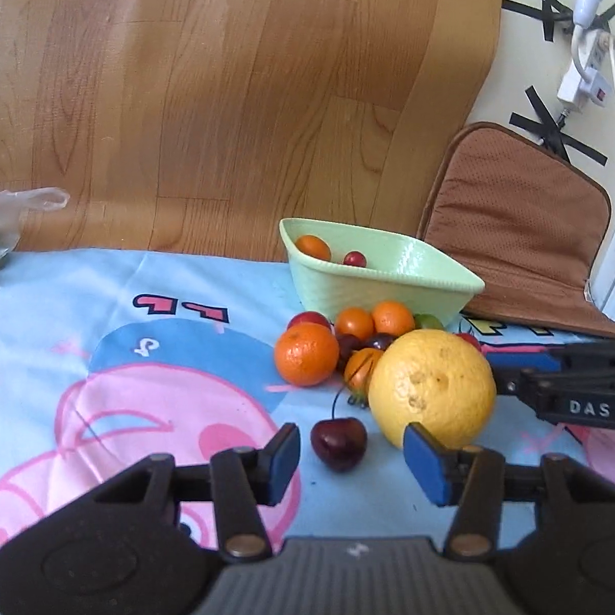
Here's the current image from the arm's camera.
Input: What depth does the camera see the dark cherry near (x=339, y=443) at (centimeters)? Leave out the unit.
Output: 17.1
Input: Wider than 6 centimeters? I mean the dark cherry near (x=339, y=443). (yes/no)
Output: no
